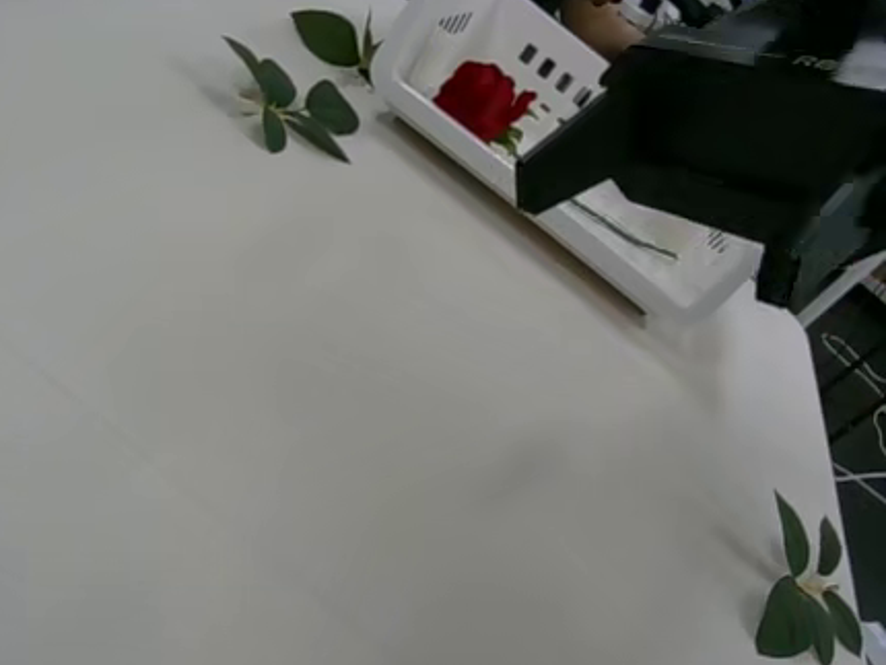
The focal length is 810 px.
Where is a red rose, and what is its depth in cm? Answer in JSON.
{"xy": [483, 99], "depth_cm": 70.8}
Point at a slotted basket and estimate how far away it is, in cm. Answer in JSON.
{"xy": [716, 270], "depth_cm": 71.3}
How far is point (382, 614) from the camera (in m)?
0.337
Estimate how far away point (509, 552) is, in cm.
40.9
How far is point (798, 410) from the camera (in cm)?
79.8
